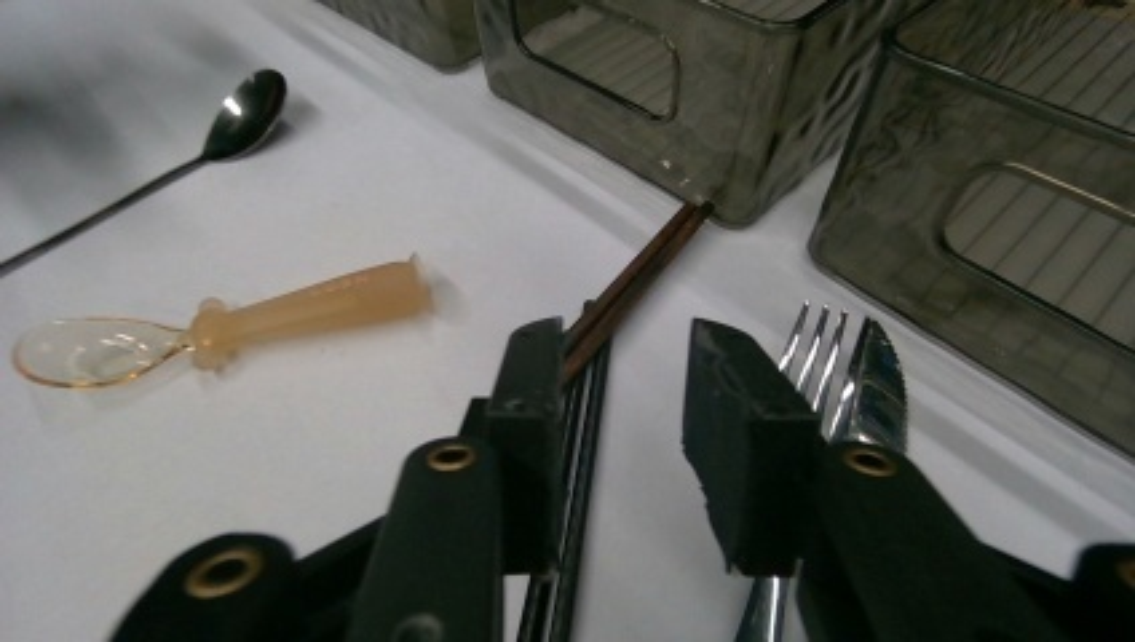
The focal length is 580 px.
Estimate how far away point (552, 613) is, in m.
0.14
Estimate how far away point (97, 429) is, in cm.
18.4
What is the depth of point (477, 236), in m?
0.22
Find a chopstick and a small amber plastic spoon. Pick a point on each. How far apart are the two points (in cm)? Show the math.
Chopstick: at (592, 327), depth ≈ 18.6 cm
Small amber plastic spoon: at (76, 354), depth ≈ 20.3 cm
Offset in the image plane ≈ 18.1 cm
Depth offset = 20.3 − 18.6 = 1.7 cm
Distance = √(offset in the image plane² + depth offset²) = √(18.1² + 1.7²) = 18.2 cm
